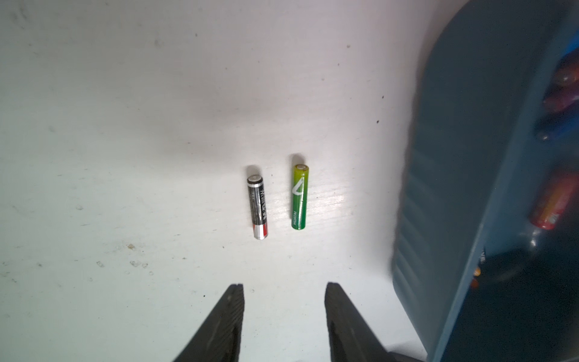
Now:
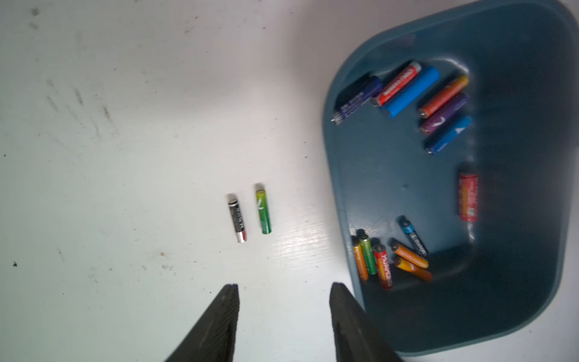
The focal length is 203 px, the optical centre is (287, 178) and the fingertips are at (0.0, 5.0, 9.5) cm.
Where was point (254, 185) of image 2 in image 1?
[290, 156]
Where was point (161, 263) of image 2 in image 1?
[129, 259]
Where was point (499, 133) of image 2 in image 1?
out of view
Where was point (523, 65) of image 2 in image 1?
out of view
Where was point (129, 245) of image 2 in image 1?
[72, 231]
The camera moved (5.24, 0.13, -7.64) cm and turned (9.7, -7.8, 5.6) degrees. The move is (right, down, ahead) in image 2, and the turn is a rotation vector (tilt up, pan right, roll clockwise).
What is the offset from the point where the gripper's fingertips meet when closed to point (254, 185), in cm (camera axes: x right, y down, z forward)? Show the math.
Same point in image 1: (290, 156)
Lens distortion: small
Corrected for the turn = (290, 156) rotated by (-9.7, 7.8, -5.6) degrees = (317, 189)
Shift in x = 317 - 254 = 63 px
Pixels from centre = 317 - 287 = 30 px
Depth = (focal length × move right - pixels from centre × move ahead) / shift = (203 × 5.24 - 30 × (-7.64)) / 63 = (1063.72 - (-229.2)) / 63 = 1292.92 / 63 = 20.5 cm
Right of the camera = (x - centre x) × depth / focal length = (254 - 287) × 20.5 / 203 = -3.3 cm
Down from the camera = (y - centre y) × depth / focal length = (185 - 178) × 20.5 / 203 = 0.7 cm
Offset = (right, down, depth) - fingertips = (-3.3, 0.7, 20.5) - (0.0, 5.0, 9.5) = (-3.3, -4.3, 11.0) cm
Is that point where the fingertips would close? no
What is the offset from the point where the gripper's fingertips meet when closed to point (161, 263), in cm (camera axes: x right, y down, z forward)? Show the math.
Same point in image 1: (129, 259)
Lens distortion: small
Corrected for the turn = (129, 259) rotated by (-9.7, 7.8, -5.6) degrees = (168, 307)
Shift in y = 307 - 263 = 44 px
Pixels from centre = 307 - 178 = 129 px
Depth = (focal length × move down - pixels from centre × move ahead) / shift = (203 × 0.13 - 129 × (-7.64)) / 44 = (26.39 - (-985.56)) / 44 = 1011.95 / 44 = 23.0 cm
Right of the camera ≈ -14.2 cm
Down from the camera ≈ 9.0 cm
Offset = (right, down, depth) - fingertips = (-14.2, 9.0, 23.0) - (0.0, 5.0, 9.5) = (-14.2, 4.0, 13.5) cm
Is that point where the fingertips would close? no
